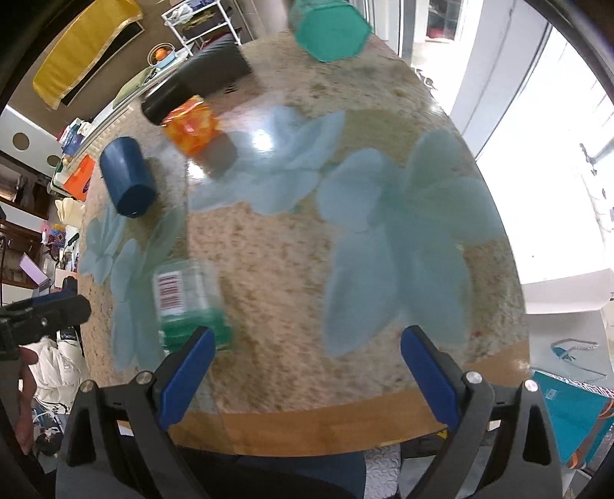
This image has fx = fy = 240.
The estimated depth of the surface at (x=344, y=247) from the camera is 20.6 cm.
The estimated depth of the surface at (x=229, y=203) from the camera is 23.6 cm.
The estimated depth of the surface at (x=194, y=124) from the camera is 20.8 cm.
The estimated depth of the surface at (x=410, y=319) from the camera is 18.4 cm.
